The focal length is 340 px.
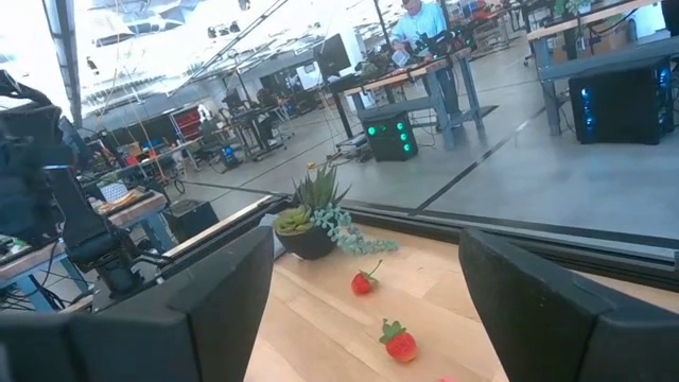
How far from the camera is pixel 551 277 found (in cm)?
7.1

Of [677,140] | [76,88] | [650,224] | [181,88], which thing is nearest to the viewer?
[650,224]

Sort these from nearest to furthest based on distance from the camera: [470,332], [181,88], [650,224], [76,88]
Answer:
1. [470,332]
2. [650,224]
3. [76,88]
4. [181,88]

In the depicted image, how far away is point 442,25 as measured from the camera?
3.099 m

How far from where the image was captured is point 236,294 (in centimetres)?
7.4

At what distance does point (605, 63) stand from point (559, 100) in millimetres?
509

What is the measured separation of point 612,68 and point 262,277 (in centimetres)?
294.9

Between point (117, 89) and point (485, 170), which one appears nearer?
point (485, 170)

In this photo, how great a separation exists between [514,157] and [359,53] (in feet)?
5.983

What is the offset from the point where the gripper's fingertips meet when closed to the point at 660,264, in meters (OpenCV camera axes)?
(0.265, 0.044, 0.183)

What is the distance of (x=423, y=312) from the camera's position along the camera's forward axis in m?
0.358

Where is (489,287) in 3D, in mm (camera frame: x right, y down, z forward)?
(39, 25, 89)

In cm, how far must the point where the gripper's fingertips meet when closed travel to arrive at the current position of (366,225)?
49.1

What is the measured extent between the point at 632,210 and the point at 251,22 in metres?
4.061

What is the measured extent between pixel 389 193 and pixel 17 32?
3805 mm

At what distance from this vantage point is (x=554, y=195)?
6.975ft

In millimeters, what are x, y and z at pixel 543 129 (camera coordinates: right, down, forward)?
(1836, -560, 3067)

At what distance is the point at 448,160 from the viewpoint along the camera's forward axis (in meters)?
3.254

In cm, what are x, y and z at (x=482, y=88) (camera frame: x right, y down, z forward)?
(154.1, -112.3, 369.9)

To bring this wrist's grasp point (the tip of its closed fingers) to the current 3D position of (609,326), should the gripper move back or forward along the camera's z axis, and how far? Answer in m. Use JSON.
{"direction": "back", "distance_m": 0.054}

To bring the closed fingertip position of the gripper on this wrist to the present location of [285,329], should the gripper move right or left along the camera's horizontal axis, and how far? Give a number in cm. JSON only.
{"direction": "left", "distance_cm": 7.6}

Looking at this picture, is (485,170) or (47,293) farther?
(485,170)

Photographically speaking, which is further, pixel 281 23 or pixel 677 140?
pixel 281 23

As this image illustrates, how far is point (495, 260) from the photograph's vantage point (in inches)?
3.38

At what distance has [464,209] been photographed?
2.370 m

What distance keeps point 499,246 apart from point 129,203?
2424mm

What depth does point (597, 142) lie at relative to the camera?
2.507 metres
